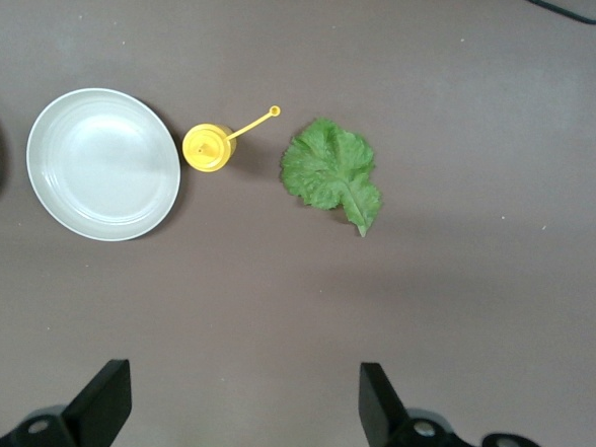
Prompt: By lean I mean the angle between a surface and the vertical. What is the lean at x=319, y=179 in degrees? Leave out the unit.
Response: 78

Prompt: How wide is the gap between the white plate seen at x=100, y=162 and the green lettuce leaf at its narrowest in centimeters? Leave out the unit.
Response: 13.4

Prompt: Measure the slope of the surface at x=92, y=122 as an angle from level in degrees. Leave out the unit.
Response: 8

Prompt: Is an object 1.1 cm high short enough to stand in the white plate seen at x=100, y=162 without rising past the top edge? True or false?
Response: true

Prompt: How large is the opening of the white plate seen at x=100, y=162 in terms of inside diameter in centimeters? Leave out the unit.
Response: 18.7

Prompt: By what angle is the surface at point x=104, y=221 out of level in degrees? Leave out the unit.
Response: 24

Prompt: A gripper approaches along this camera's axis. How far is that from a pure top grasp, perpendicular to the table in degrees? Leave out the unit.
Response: 15

